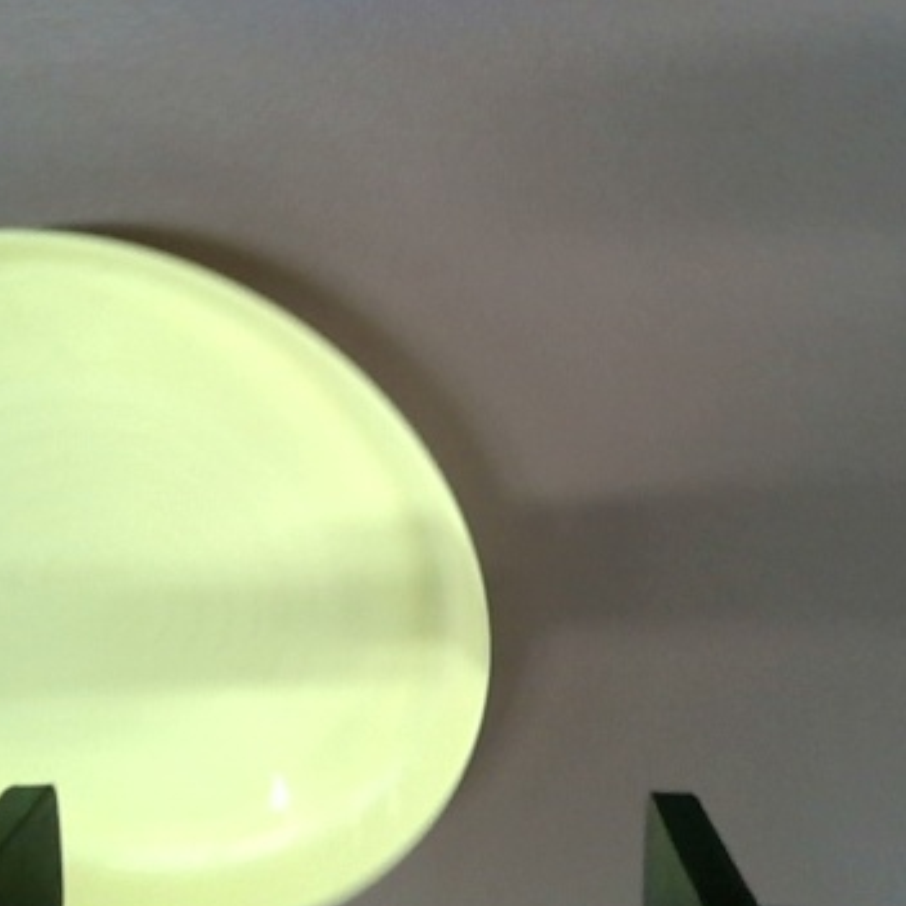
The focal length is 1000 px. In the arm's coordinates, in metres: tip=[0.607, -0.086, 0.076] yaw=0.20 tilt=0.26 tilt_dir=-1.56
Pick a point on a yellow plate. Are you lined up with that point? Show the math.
Yellow plate: pixel (75, 580)
Where the gripper would land: (393, 604)
Offset right in the picture ≈ -0.075 m
Offset up in the picture ≈ 0.003 m
Picture right, in the arm's axes = (cos(yaw), sin(yaw)) = (cos(0.20), sin(0.20)) = (0.980, 0.199)
Picture up, in the arm's axes = (-sin(yaw), cos(yaw)) = (-0.199, 0.980)
Move = offset right × picture right + offset up × picture up = -0.075 × (0.980, 0.199) + 0.003 × (-0.199, 0.980) = (-0.074, -0.012) m
New position = tip + move = (0.607, -0.086) + (-0.074, -0.012) = (0.533, -0.098) m
Length of the move = √((-0.074)² + (-0.012)²) = 0.075 m
Lined up (within 0.02 m)? 0.075 ≥ 0.02, so no
